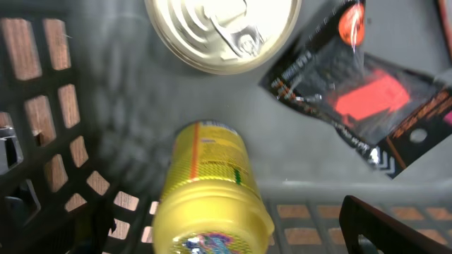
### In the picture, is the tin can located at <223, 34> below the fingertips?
No.

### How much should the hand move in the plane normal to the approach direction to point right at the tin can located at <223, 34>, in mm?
You'd move 1 mm to the left and 63 mm up.

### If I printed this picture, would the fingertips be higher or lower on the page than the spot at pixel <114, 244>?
In the picture, the fingertips appear higher than the spot at pixel <114, 244>.

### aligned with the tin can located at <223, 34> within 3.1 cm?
no

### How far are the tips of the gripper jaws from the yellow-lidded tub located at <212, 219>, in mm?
My estimate: 6 mm.

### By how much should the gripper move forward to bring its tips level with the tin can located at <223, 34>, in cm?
I'd say 5.8 cm.

